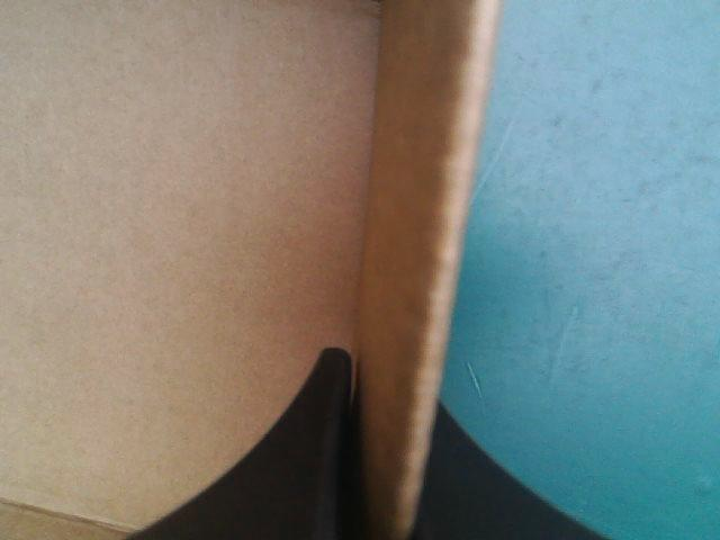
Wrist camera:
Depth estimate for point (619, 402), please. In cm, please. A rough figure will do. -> 17 cm
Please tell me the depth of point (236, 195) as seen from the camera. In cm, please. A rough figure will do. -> 16 cm
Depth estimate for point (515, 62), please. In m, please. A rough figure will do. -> 0.15 m
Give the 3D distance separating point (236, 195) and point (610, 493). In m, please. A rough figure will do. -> 0.14 m
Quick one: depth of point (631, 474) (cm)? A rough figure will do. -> 17 cm
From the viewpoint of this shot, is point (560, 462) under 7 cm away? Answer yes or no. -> no
